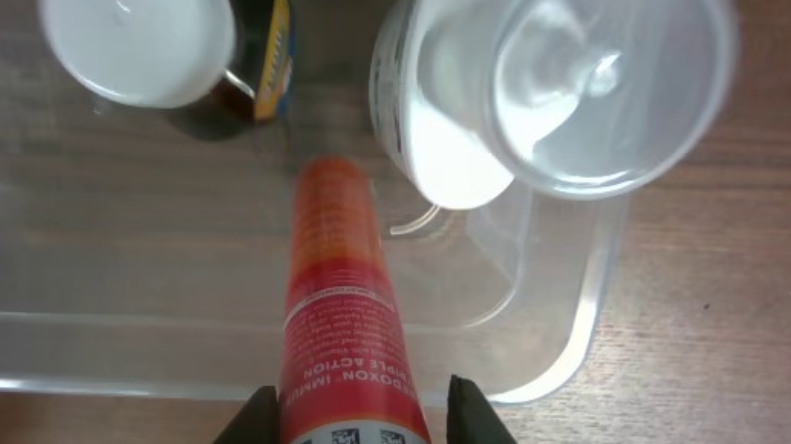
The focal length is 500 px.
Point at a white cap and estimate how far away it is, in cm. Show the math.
Position in the image: (138, 19)
Edge pixels: (45, 32), (234, 32)
Span in the image = 234 − 45 = 189 px
Physical span ≈ 3.3 cm
Distance from the camera = focal length × physical span / span in the image = 500 × 3.3 / 189 = 8.7 cm
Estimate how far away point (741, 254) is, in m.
0.221
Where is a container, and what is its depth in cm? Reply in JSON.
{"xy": [74, 239], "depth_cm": 22.0}
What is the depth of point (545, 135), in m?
0.062
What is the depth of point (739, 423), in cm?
24.8
